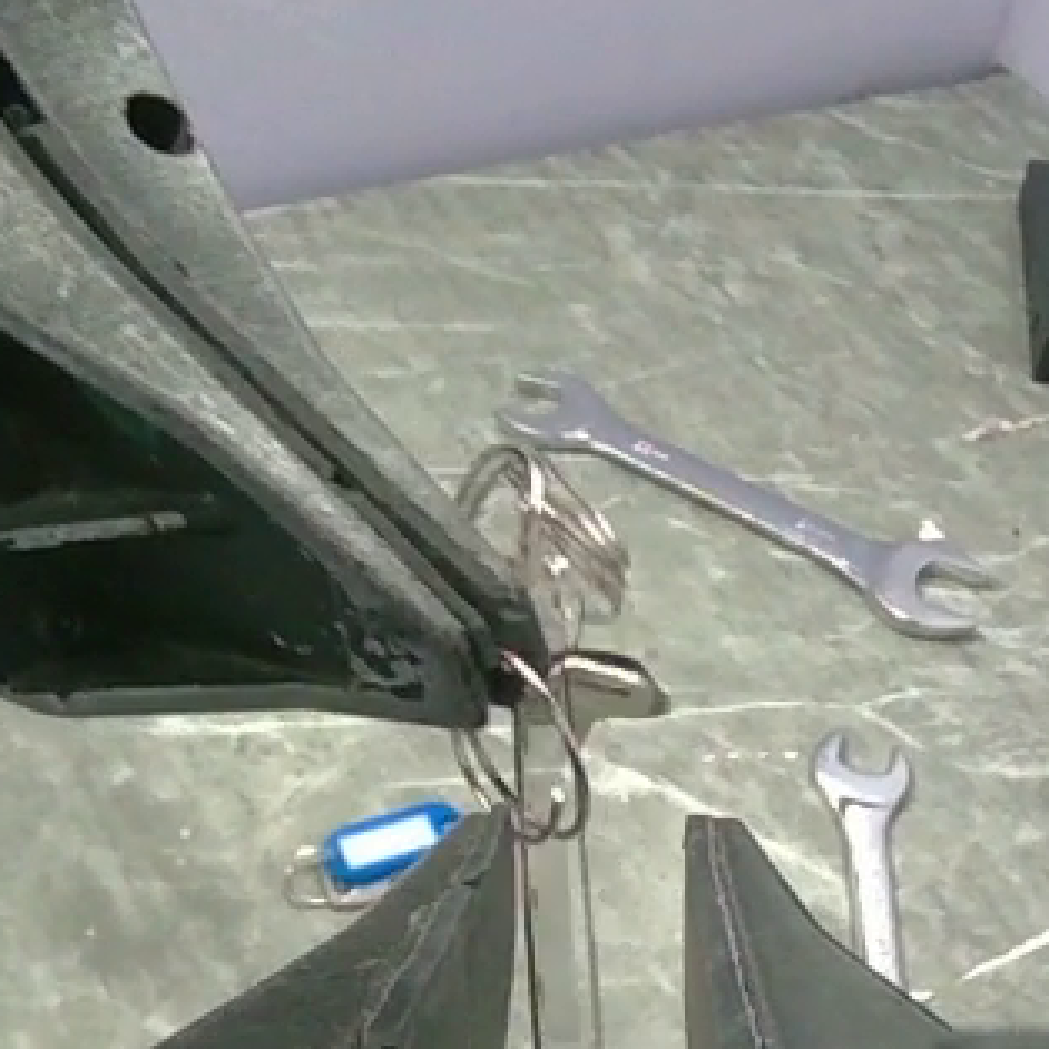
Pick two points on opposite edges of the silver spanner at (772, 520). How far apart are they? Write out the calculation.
True span ≈ 19.6 cm
Edges: (511, 404), (923, 588)
Span in the image = sqrt((923 - 511)^2 + (588 - 404)^2) = 451 px
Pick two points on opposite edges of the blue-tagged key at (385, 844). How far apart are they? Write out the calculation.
True span ≈ 6.0 cm
Edges: (293, 900), (450, 806)
Span in the image = sqrt((450 - 293)^2 + (900 - 806)^2) = 183 px
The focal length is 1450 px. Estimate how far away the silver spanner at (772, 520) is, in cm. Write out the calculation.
Distance = focal length * true span / span in the image = 1450 * 19.6 / 451 = 63.0 cm
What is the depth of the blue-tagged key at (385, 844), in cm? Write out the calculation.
Distance = focal length * true span / span in the image = 1450 * 6.0 / 183 = 47.5 cm
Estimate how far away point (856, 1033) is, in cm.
8.5
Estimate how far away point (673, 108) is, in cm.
82.4
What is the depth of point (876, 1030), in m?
0.085
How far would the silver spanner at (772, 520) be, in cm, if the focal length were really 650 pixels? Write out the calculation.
Distance = focal length * true span / span in the image = 650 * 19.6 / 451 = 28.2 cm
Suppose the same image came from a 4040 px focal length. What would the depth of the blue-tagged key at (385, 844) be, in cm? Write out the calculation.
Distance = focal length * true span / span in the image = 4040 * 6.0 / 183 = 132.5 cm
